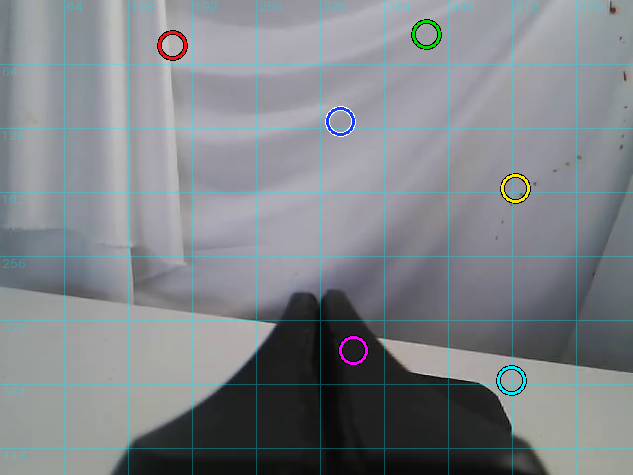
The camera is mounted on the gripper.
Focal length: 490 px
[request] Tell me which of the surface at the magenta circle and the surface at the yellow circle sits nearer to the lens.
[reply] The surface at the magenta circle.
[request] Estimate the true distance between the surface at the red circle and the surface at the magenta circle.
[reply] 77.5 cm.
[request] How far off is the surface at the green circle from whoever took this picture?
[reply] 75.2 cm.
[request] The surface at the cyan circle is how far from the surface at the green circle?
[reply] 51.4 cm.
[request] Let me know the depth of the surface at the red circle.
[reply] 76.7 cm.
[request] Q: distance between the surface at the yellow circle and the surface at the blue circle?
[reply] 31.1 cm.
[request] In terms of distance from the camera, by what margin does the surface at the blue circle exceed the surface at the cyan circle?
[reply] 14.3 cm.
